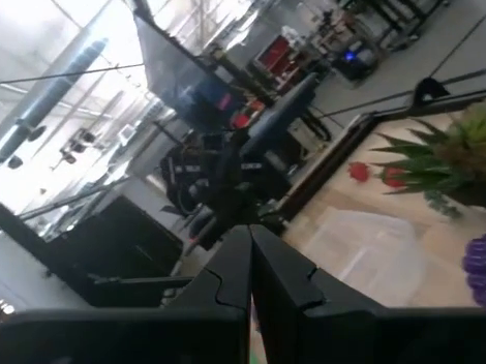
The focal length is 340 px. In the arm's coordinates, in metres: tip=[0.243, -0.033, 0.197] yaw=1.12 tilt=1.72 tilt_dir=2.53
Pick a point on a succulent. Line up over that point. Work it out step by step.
Succulent: pixel (458, 156)
Going straight down, the gripper lands: below the image
Error right in the image ≈ 0.148 m
Error up in the image ≈ 0.181 m
Image right, in the arm's axes = (cos(yaw), sin(yaw)) = (cos(1.12), sin(1.12)) = (0.436, 0.900)
Image up, in the arm's axes = (-sin(yaw), cos(yaw)) = (-0.900, 0.436)
Move = error right × image right + error up × image up = 0.148 × (0.436, 0.900) + 0.181 × (-0.900, 0.436) = (-0.098, 0.212) m
New position = tip + move = (0.243, -0.033) + (-0.098, 0.212) = (0.145, 0.179) m
Length of the move = √((-0.098)² + 0.212²) = 0.234 m
Lined up before moving (within 0.02 m)? 0.234 ≥ 0.02, so no
